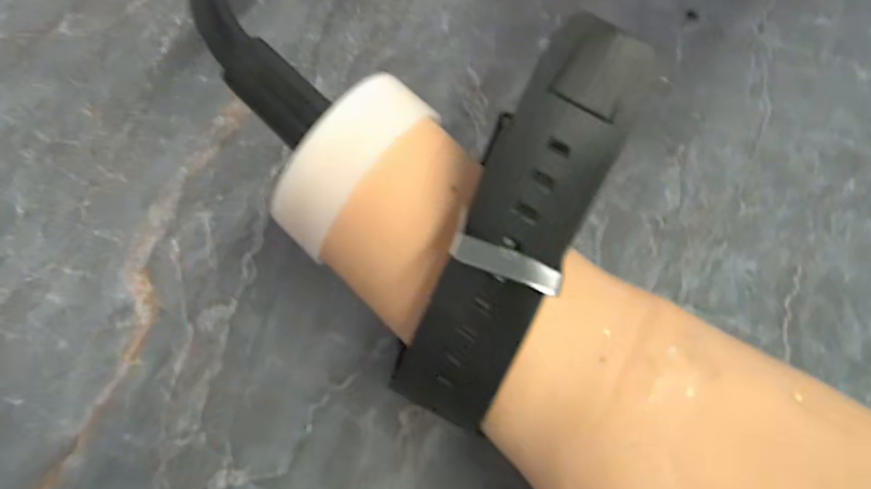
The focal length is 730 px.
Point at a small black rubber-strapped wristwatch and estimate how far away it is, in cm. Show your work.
Position in the image: (558, 138)
Edge pixels: (435, 411), (611, 25)
Apparent size = sqrt((611 - 435)**2 + (411 - 25)**2) = 424 px
Real size ~ 8.6 cm
Depth = focal length * real size / apparent size = 730 * 8.6 / 424 = 14.8 cm
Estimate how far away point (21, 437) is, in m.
0.218
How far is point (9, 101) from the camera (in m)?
0.302
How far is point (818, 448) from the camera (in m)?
0.155
